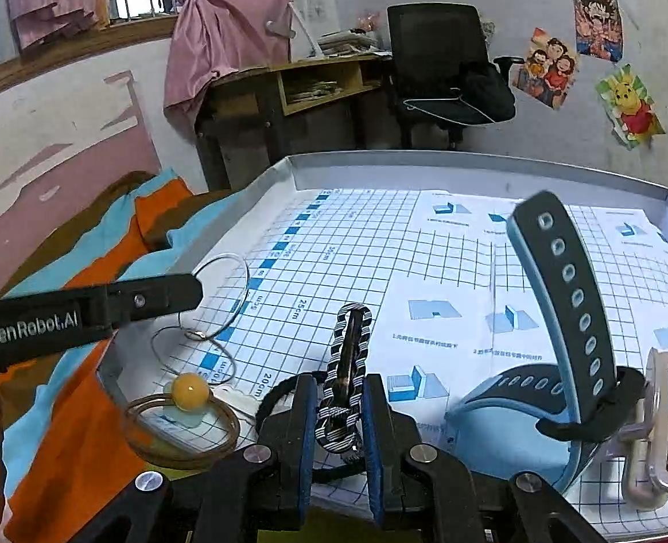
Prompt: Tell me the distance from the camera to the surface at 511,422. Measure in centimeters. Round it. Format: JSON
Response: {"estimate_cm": 10}

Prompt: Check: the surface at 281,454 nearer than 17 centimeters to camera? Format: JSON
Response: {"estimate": true}

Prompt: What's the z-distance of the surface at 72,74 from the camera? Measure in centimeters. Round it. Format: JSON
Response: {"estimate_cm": 64}

